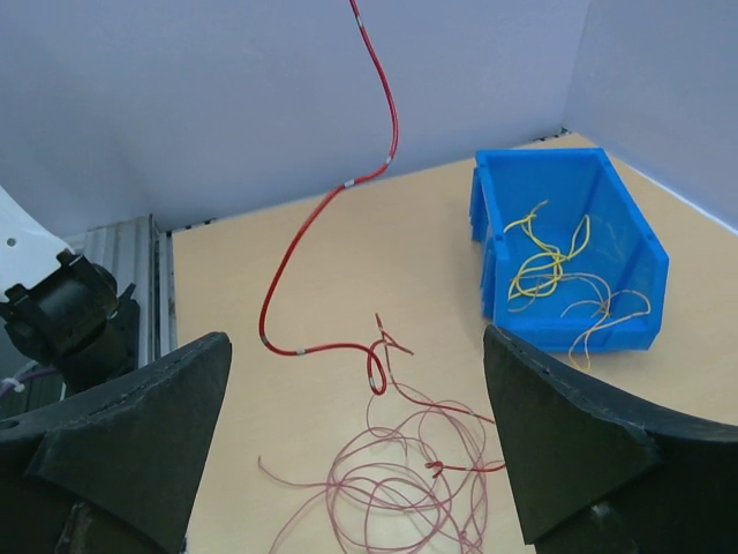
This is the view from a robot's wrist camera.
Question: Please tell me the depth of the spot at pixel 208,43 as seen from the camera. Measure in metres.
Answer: Roughly 0.571 m.

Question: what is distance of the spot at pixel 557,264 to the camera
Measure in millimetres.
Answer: The depth is 536 mm.

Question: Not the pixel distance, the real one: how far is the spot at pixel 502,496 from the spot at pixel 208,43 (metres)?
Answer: Around 0.605 m, point to point.

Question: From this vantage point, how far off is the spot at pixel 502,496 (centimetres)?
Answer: 37.0 cm, roughly.

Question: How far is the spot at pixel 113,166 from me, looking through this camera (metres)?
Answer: 0.627 m from the camera.

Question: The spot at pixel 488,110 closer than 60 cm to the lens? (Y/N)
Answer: N

